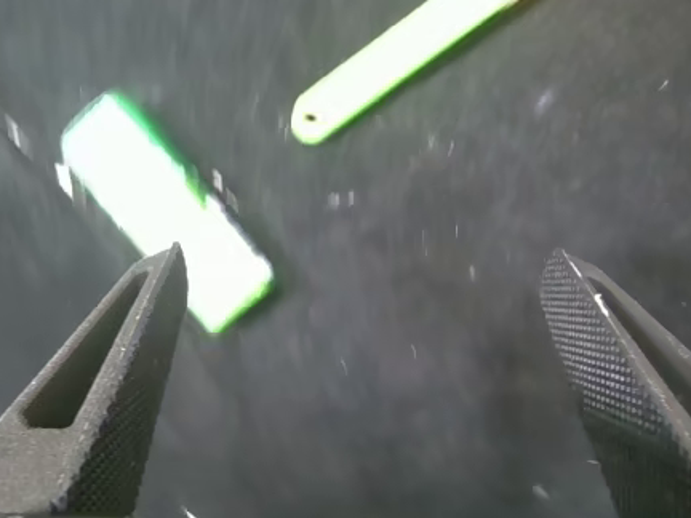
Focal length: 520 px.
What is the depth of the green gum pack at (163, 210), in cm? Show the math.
Real size: about 3.2 cm
Endpoints: (129, 239), (200, 180)
Apparent size = sqrt((200 - 129)^2 + (239 - 180)^2) = 92 px
Depth = focal length * real size / apparent size = 520 * 3.2 / 92 = 18.1 cm
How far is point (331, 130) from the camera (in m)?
0.174
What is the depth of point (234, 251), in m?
0.175
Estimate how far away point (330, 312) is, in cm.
19.0
